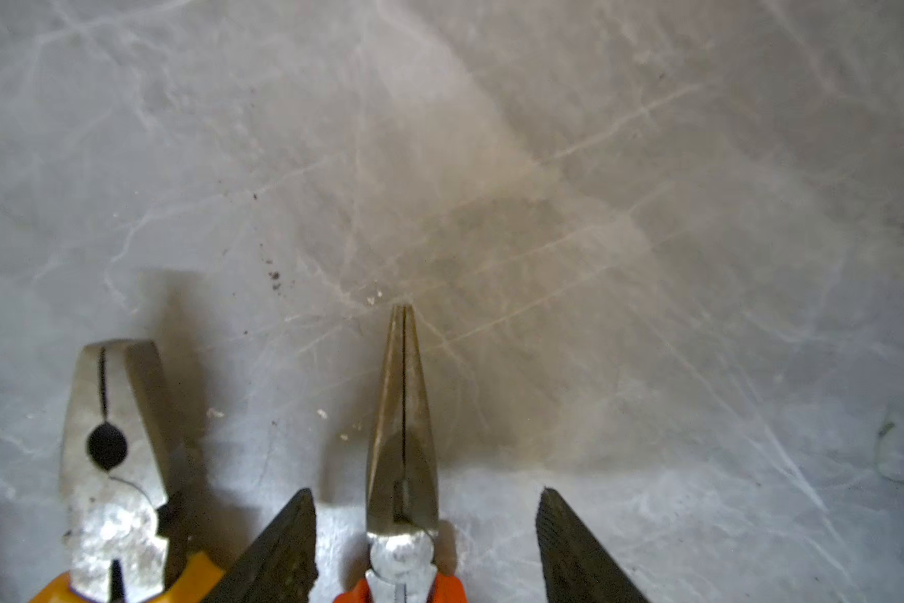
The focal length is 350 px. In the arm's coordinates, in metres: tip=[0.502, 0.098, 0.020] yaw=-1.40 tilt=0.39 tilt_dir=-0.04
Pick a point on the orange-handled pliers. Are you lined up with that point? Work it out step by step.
Orange-handled pliers: pixel (404, 588)
Where the gripper would land: (422, 509)
Offset right in the image ≈ -0.006 m
Offset up in the image ≈ -0.015 m
Image right, in the arm's axes = (cos(yaw), sin(yaw)) = (cos(-1.40), sin(-1.40)) = (0.170, -0.985)
Image up, in the arm's axes = (-sin(yaw), cos(yaw)) = (0.985, 0.170)
Move = offset right * image right + offset up * image up = -0.006 * (0.170, -0.985) + (-0.015) * (0.985, 0.170) = (-0.016, 0.003) m
Goal = tip + move = (0.502, 0.098) + (-0.016, 0.003) = (0.486, 0.101) m
Length of the move = sqrt((-0.016)^2 + 0.003^2) = 0.016 m
Lined up (within 0.02 m)? 0.016 < 0.02, so yes
